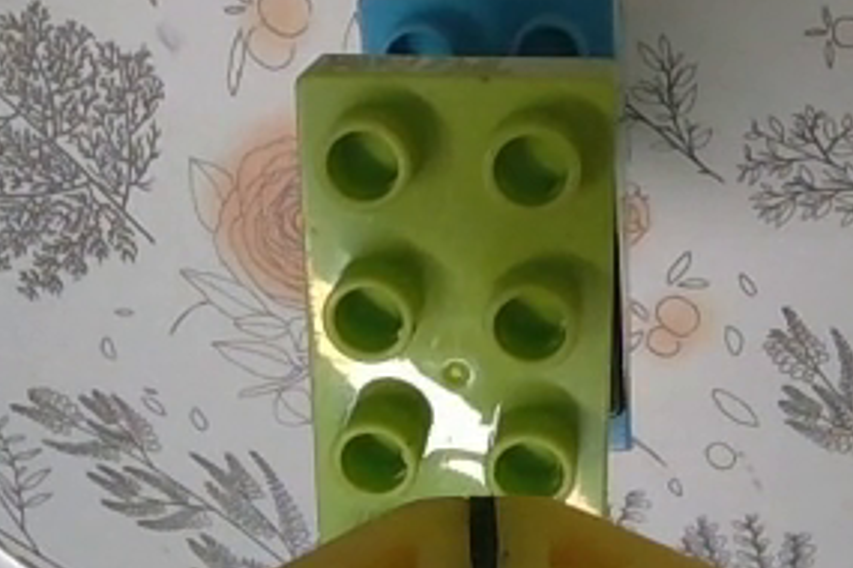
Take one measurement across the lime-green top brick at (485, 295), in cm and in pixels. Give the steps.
True size ≈ 3.4 cm
Edge pixels: (309, 295), (615, 295)
Size in the image = 615 − 309 = 306 px
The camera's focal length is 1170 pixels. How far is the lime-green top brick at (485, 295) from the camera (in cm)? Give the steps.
Distance = focal length × true size / size in the image = 1170 × 3.4 / 306 = 13.0 cm
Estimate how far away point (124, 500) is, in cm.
26.2
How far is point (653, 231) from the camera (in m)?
0.228
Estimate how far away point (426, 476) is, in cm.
13.5
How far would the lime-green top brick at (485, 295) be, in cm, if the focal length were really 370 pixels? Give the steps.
Distance = focal length × true size / size in the image = 370 × 3.4 / 306 = 4.1 cm
